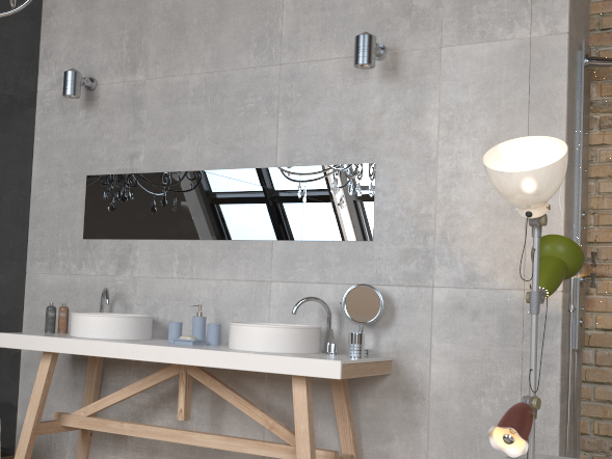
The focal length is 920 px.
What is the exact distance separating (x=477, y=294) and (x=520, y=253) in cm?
26

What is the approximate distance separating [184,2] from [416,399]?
2.52 metres

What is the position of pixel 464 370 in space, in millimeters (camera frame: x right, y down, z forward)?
(713, 634, 4209)

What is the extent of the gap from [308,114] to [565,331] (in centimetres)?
186

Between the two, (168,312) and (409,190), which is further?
(168,312)

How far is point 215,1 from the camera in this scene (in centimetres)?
504

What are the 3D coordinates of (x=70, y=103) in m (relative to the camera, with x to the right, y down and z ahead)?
(-1.42, -0.76, 5.48)

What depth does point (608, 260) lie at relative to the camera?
3.36 m

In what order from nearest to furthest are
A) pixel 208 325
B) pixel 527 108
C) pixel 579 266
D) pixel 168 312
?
pixel 579 266 → pixel 527 108 → pixel 208 325 → pixel 168 312

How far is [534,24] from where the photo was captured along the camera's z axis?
356cm

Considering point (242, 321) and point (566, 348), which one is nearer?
point (566, 348)

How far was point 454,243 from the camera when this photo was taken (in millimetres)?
4286

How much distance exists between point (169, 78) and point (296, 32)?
2.68ft

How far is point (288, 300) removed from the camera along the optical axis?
4661 millimetres

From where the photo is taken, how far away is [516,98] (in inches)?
166

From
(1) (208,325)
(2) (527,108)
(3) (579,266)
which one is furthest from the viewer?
(1) (208,325)

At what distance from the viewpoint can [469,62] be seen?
4334 millimetres

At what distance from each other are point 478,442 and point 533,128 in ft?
4.82

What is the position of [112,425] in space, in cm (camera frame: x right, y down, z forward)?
(-101, 103, 477)

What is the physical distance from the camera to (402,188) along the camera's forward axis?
4.43 meters

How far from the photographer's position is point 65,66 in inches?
217

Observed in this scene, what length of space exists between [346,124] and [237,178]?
0.67 metres
